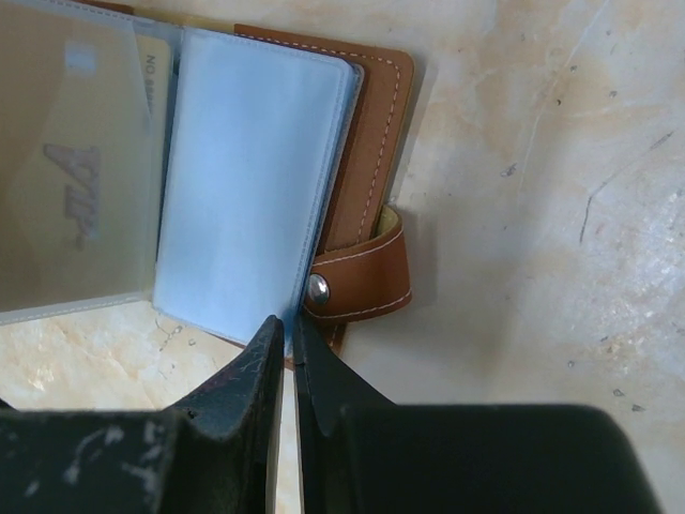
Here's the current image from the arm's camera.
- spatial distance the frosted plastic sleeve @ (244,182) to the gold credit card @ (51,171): 56 mm
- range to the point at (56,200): 131 mm
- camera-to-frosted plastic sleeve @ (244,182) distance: 140 mm
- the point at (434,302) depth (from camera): 138 mm
